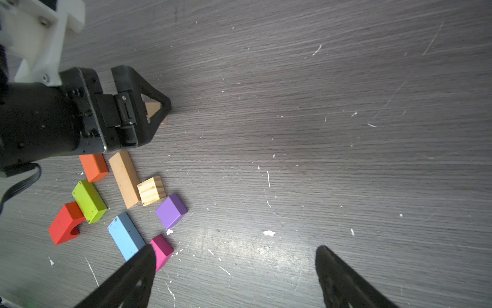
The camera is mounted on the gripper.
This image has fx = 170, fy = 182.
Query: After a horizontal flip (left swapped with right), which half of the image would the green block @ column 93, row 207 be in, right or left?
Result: right
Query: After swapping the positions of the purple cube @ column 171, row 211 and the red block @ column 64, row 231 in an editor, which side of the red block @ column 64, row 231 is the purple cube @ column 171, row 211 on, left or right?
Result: left
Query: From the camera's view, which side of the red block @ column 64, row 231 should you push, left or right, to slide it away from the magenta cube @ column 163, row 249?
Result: right
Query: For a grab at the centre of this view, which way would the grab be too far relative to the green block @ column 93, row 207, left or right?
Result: right
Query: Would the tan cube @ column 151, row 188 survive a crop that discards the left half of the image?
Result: no
